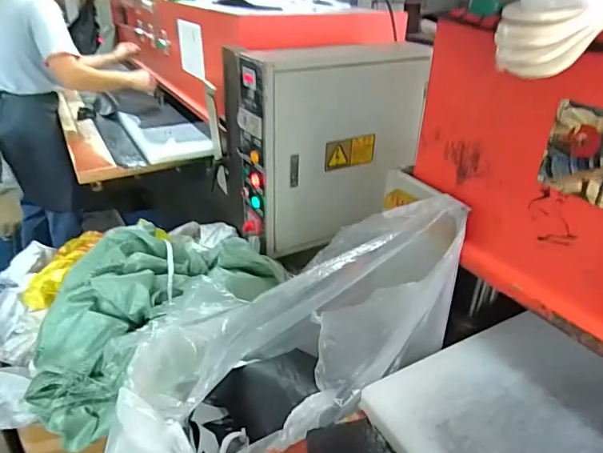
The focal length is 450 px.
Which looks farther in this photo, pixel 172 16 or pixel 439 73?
pixel 172 16

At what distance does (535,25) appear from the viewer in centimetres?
40.7

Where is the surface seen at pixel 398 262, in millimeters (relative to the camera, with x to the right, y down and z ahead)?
(153, 56, 704)

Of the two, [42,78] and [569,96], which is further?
[42,78]

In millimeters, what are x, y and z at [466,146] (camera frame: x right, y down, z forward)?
(239, -115, 645)

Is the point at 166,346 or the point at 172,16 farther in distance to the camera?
the point at 172,16

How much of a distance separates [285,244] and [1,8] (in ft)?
4.126

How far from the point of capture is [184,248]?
48.11 inches

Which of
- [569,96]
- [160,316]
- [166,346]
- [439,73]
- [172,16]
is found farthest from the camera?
[172,16]

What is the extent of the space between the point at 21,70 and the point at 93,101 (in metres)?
0.404

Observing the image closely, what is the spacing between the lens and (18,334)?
46.77 inches

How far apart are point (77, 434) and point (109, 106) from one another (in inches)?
53.21

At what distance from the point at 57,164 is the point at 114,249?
909 mm

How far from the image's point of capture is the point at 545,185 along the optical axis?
0.559 metres

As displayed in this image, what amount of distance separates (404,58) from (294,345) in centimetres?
72.5

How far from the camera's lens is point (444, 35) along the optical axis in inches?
24.39

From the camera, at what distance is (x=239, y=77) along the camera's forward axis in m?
1.020

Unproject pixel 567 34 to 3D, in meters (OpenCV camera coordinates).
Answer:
(0.241, -0.174, 0.404)

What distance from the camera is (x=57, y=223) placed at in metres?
1.934

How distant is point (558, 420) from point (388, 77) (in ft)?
2.670

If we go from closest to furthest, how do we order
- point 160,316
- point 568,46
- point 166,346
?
point 568,46 < point 166,346 < point 160,316

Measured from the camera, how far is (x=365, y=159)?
116.4 centimetres

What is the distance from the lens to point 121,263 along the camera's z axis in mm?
1081
